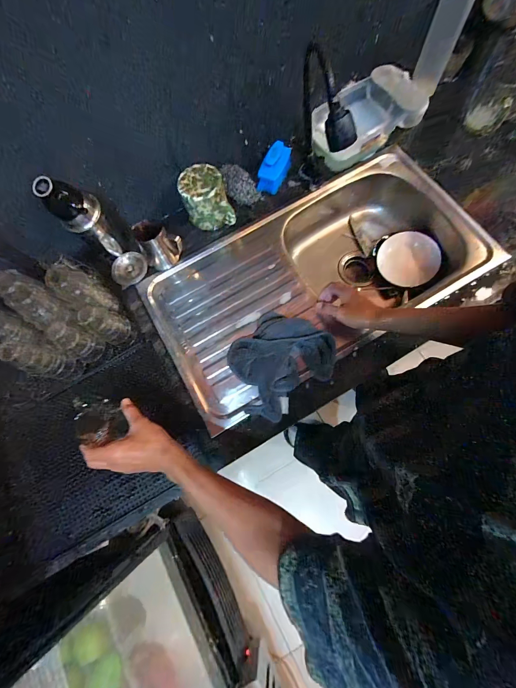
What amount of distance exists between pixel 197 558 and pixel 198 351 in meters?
0.90

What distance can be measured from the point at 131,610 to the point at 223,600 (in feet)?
1.05

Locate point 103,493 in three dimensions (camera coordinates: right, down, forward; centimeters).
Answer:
(-29.8, 28.8, 55.6)

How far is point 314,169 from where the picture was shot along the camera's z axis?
29.09 inches

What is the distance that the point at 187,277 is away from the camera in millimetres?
687

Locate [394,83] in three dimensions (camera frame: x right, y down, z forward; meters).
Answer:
(0.327, -0.627, 0.693)

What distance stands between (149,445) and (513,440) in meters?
0.62

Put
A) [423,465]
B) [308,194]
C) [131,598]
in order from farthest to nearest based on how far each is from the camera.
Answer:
[131,598] > [308,194] > [423,465]

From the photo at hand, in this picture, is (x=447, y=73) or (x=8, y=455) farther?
(x=447, y=73)

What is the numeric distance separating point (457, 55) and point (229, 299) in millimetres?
829

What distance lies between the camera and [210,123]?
2.117ft

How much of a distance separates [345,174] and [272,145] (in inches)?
7.66

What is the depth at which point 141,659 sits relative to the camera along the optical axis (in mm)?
828

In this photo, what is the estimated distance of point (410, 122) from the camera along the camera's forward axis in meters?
0.66

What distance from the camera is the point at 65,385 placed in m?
0.58

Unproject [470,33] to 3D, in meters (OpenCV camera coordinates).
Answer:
(0.501, -0.734, 0.682)

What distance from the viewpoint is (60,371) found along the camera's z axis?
579 mm

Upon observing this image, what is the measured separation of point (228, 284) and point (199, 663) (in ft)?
3.98

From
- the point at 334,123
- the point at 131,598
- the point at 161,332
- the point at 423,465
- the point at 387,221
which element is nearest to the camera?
the point at 334,123

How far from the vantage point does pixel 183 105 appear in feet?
1.89

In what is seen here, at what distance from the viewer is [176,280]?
2.247 ft

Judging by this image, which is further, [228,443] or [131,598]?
[131,598]
